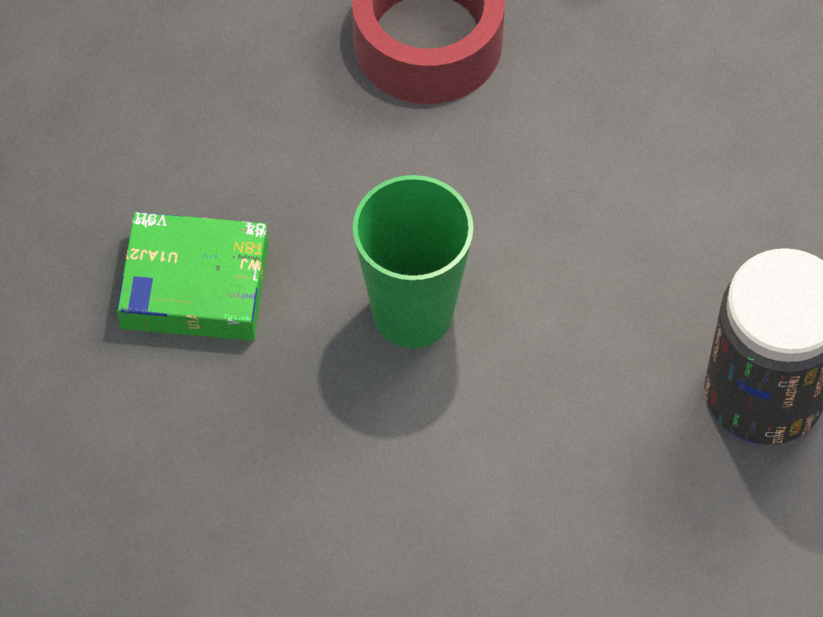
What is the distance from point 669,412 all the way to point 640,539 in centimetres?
9.1

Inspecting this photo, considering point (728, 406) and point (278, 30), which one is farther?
point (278, 30)

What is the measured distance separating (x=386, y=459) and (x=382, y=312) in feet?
0.307

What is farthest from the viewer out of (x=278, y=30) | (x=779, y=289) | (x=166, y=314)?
(x=278, y=30)

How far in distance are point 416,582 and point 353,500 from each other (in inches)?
2.70

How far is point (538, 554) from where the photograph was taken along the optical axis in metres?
1.694

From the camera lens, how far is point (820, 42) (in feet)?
6.144

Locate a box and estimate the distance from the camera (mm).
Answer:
(193,275), 1757 mm

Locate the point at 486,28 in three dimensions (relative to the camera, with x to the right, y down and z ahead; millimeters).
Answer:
(50, -188, 1821)

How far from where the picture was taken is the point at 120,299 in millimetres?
1749

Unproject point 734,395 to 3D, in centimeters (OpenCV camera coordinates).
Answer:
(20.0, 5.4, 168.4)

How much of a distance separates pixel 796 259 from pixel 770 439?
13.3cm

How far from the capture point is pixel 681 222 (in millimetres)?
1806

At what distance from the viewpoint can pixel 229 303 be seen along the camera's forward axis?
5.732 ft

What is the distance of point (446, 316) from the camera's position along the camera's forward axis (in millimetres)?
1735

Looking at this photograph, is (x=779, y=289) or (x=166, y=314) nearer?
(x=779, y=289)

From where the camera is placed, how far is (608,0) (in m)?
1.889

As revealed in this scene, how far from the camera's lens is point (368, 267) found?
65.75 inches
